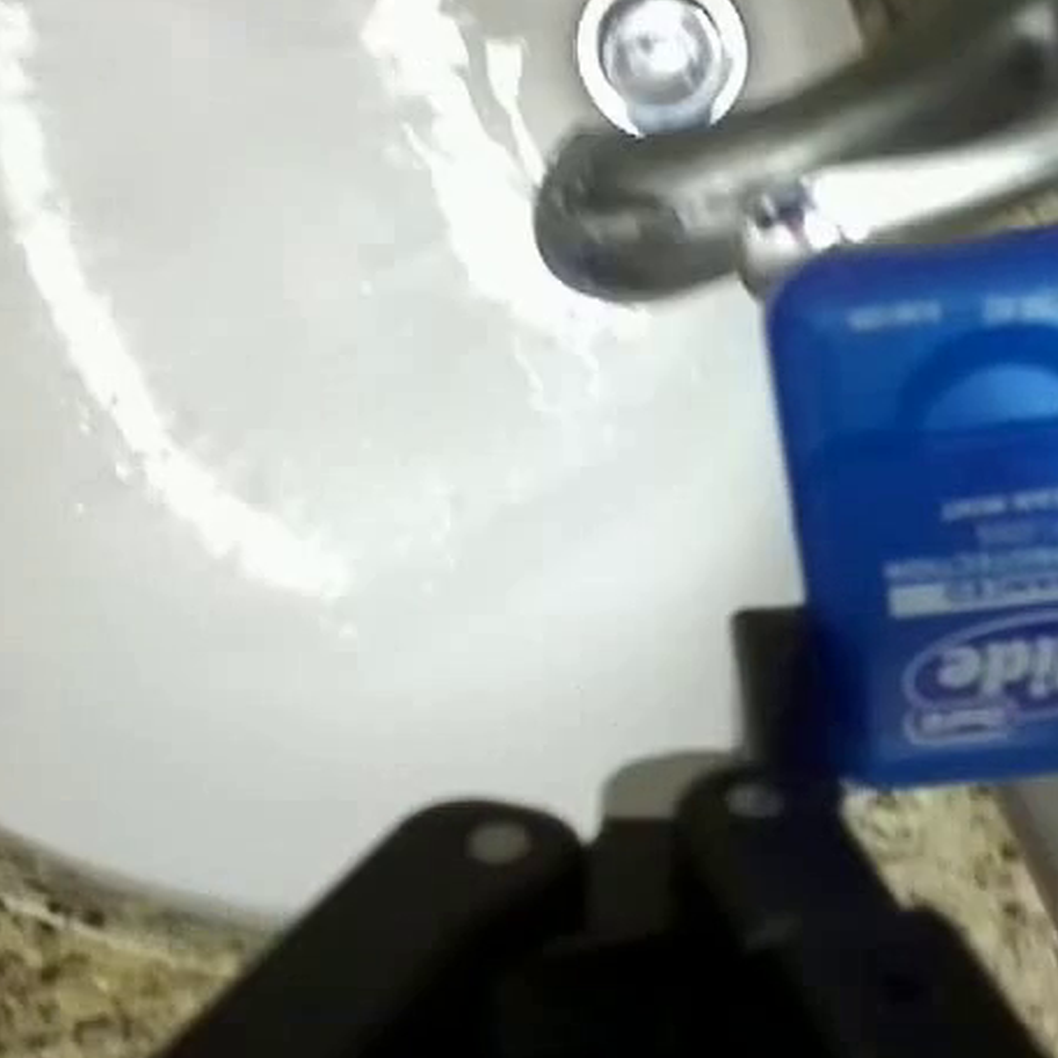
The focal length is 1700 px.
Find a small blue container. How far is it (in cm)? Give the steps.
Pixel: (1001, 363)
Opposite edges: (986, 240), (1053, 769)
Size in pixels = √((1053 − 986)² + (769 − 240)²) = 533 px
Actual size ≈ 4.8 cm
Distance = focal length × actual size / size in pixels = 1700 × 4.8 / 533 = 15.3 cm
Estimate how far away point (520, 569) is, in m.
0.546
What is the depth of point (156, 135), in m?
0.483
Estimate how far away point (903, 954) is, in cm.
10.0
